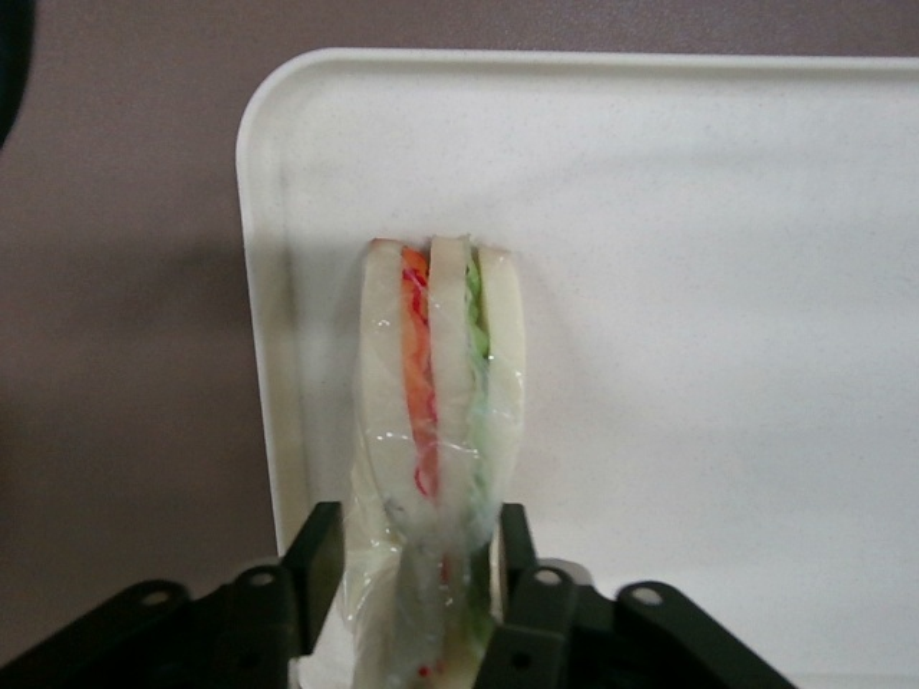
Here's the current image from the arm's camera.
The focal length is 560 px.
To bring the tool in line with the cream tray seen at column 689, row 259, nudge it right.
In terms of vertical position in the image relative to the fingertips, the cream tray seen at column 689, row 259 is further up.
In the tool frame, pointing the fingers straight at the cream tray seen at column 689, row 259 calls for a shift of 3.6 inches right and 3.1 inches up.
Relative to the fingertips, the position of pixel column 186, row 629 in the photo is lower.
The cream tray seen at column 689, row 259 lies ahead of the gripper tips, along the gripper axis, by 1.6 inches.
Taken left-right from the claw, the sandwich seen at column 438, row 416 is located 0.2 inches right.
